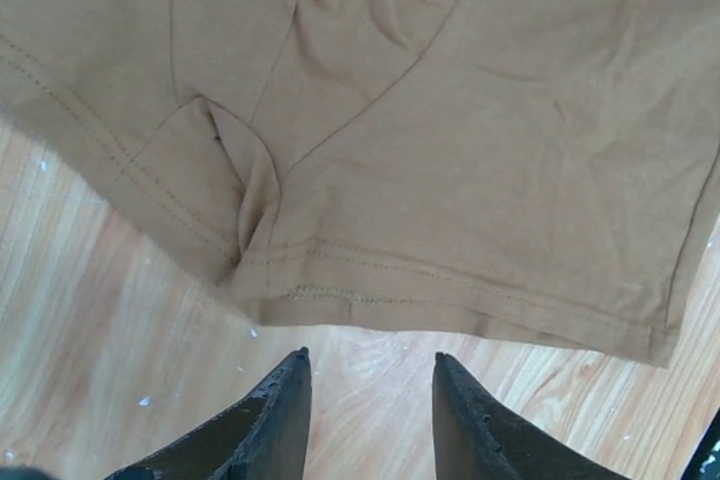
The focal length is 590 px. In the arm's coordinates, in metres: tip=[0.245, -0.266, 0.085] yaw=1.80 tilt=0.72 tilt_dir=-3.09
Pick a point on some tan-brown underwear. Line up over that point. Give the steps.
Tan-brown underwear: at (419, 148)
Going straight down, the gripper lands at: (341, 306)
Gap right in the image ≈ 0.028 m
Gap up in the image ≈ 0.058 m
Image right, in the arm's axes = (cos(yaw), sin(yaw)) = (cos(1.80), sin(1.80)) = (-0.227, 0.974)
Image up, in the arm's axes = (-sin(yaw), cos(yaw)) = (-0.974, -0.227)
Move = gap right · image right + gap up · image up = 0.028 · (-0.227, 0.974) + 0.058 · (-0.974, -0.227) = (-0.063, 0.014) m
New position = tip + move = (0.245, -0.266) + (-0.063, 0.014) = (0.182, -0.252) m
Length of the move = √((-0.063)² + 0.014²) = 0.065 m
Lined up already (within 0.02 m)? 0.065 ≥ 0.02, so no
